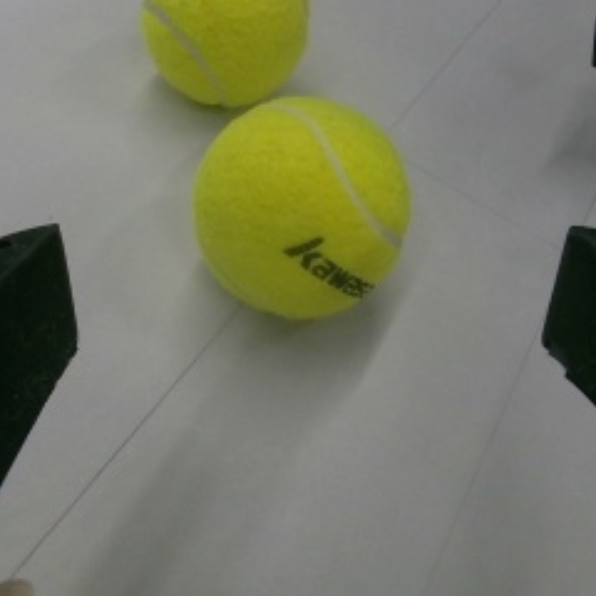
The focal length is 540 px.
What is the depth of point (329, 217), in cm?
13.8
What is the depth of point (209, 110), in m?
0.233
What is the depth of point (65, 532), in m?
0.140
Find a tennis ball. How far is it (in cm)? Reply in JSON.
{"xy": [304, 189], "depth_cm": 13.7}
